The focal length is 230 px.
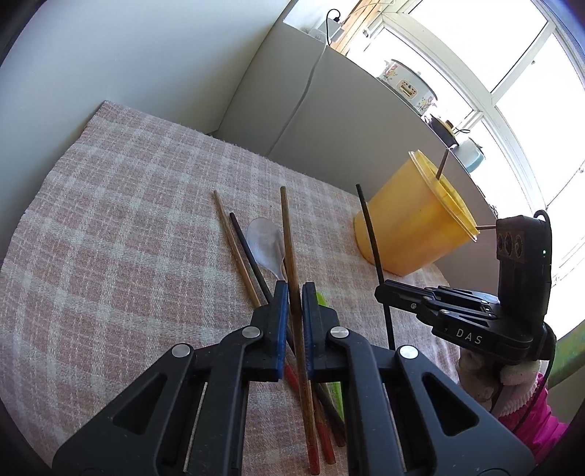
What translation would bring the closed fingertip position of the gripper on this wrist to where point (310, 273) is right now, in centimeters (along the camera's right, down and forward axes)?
(1.8, 0.7, 9.6)

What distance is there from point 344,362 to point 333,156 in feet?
1.45

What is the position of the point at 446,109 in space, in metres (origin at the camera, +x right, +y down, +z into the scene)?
(0.793, -0.629, 0.838)

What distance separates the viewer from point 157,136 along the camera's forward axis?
20.9 cm

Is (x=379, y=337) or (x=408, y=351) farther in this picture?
(x=379, y=337)

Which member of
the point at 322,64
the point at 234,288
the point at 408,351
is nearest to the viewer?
the point at 408,351

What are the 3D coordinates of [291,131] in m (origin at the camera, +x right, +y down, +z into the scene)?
(-0.003, -0.215, 0.452)

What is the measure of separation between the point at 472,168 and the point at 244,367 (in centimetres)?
109.2

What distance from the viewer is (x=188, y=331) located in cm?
13.2

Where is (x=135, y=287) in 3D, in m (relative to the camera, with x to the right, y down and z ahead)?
(-0.110, 0.039, 0.127)

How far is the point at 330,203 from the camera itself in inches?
12.67

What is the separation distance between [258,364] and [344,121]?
17.46 inches

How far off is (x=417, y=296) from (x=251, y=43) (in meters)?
0.49

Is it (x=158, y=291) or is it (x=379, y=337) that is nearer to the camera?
(x=158, y=291)

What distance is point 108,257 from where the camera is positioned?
0.12 metres

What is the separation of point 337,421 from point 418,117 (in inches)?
18.84

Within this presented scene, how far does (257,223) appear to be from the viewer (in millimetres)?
224

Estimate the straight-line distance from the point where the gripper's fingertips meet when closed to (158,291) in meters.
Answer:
0.10

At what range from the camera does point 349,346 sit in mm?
69

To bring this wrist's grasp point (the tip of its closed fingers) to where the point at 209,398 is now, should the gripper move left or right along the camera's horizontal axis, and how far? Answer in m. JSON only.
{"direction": "left", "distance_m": 0.022}

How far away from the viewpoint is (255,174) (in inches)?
10.50

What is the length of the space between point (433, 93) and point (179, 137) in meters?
0.91

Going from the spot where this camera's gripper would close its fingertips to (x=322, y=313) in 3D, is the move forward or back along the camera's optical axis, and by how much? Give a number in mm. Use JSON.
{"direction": "back", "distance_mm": 39}

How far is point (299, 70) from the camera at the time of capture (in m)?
0.37

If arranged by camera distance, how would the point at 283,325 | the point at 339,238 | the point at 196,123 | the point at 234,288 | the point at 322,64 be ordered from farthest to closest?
the point at 196,123
the point at 322,64
the point at 339,238
the point at 234,288
the point at 283,325

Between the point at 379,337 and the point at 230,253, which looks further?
the point at 379,337

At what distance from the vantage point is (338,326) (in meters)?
0.08
